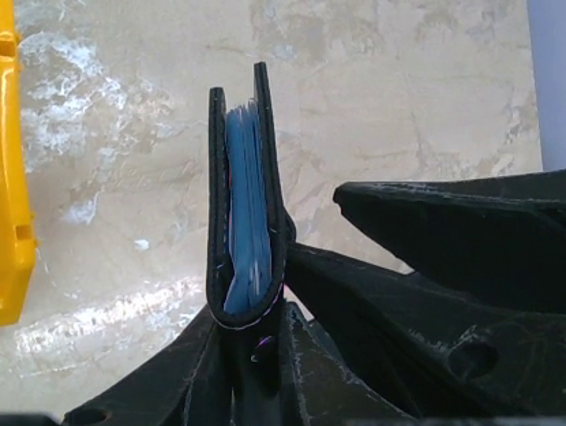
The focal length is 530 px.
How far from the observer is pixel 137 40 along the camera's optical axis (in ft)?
1.195

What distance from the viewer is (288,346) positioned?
0.104m

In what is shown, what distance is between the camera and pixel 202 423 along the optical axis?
0.082 m

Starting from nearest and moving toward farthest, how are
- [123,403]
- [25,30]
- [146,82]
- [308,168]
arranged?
[123,403]
[25,30]
[146,82]
[308,168]

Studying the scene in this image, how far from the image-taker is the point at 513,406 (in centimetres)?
7.9

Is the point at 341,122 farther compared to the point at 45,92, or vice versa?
the point at 341,122

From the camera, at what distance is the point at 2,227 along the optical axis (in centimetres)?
26.9

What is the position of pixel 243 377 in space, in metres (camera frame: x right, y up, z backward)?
(-0.009, -0.036, -0.117)

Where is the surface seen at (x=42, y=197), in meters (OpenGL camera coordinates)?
(-0.151, 0.010, -0.334)

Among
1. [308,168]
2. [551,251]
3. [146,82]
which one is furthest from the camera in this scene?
[308,168]

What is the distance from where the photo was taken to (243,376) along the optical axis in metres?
0.117

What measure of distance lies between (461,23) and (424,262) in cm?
48.2

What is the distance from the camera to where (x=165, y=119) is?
379 mm

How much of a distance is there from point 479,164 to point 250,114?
1.667 feet

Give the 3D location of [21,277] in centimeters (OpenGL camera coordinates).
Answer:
(-13.2, -3.3, -26.6)

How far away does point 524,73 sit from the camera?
63.5 centimetres

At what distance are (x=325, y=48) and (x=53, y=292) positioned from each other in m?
0.291

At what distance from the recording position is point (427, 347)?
0.100 m

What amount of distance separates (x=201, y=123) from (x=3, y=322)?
18.9 centimetres

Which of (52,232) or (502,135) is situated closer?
(52,232)

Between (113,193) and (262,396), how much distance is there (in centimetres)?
26.6

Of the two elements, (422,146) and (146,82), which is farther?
(422,146)
